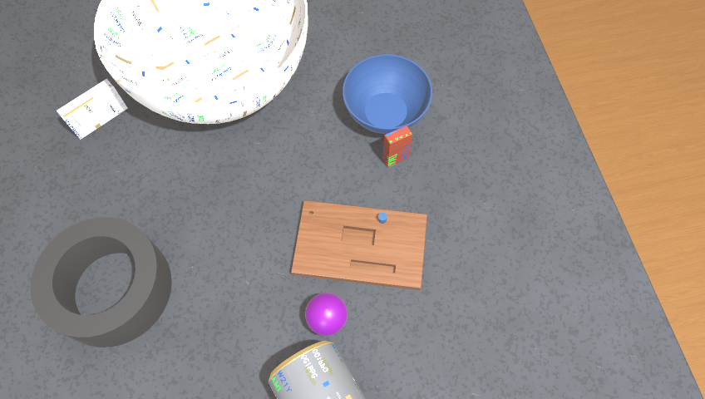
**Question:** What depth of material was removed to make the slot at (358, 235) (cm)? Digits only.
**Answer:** 0.7

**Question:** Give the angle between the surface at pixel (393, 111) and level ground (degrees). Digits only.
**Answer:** 0

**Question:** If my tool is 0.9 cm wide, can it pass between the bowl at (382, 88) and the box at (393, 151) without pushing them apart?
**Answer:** No.

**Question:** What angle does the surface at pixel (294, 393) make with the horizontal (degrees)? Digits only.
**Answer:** 31

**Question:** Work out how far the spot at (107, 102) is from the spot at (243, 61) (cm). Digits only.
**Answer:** 15.9

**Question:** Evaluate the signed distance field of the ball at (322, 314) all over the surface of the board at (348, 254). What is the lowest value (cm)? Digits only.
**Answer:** 2.1

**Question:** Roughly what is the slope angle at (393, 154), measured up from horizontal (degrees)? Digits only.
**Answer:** 90

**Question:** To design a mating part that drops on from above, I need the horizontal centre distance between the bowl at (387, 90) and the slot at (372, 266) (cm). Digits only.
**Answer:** 18.8

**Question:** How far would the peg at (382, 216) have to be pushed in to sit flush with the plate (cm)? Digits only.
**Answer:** 0.8

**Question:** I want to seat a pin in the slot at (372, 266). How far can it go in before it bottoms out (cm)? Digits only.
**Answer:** 0.6

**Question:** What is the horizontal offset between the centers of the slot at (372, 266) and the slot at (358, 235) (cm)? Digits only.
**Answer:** 3.6

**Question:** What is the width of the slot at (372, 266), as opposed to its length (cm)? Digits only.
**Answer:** 0.9

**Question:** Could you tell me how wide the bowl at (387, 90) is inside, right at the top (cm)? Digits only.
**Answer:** 9.3

